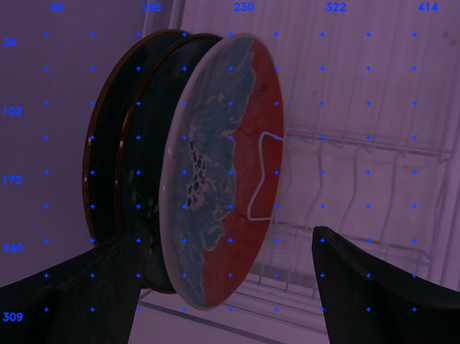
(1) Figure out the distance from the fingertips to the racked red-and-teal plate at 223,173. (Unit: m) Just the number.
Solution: 0.128
